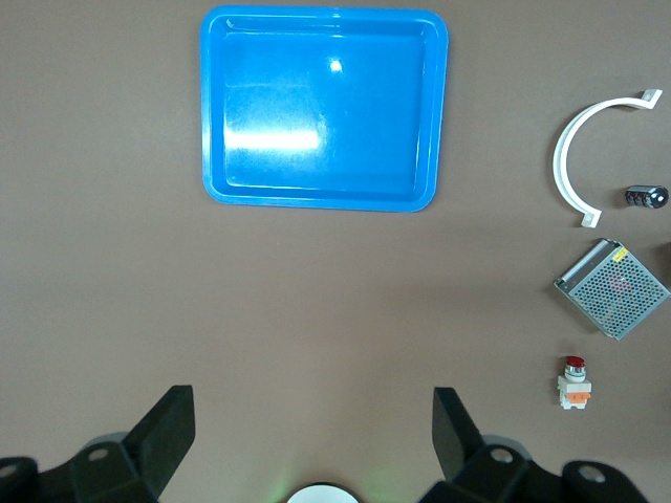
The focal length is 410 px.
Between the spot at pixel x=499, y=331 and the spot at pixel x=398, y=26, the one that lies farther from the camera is the spot at pixel x=499, y=331.
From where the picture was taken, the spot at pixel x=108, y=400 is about 69.4 centimeters away.
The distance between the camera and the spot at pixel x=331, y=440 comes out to 69.2 centimeters.
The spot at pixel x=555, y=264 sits 61.6 centimeters from the camera.
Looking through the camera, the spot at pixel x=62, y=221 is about 63.3 centimeters away.
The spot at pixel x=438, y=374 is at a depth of 65.9 centimeters.
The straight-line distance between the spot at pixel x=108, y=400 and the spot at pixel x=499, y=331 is 66.6 centimeters.
